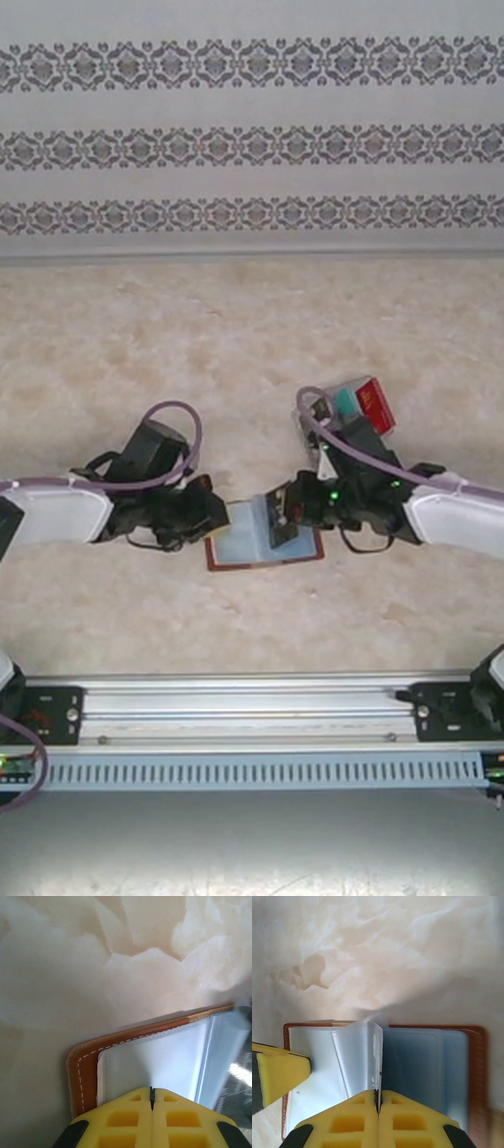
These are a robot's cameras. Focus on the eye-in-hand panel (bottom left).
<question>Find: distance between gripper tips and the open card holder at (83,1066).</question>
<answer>0.039 m</answer>
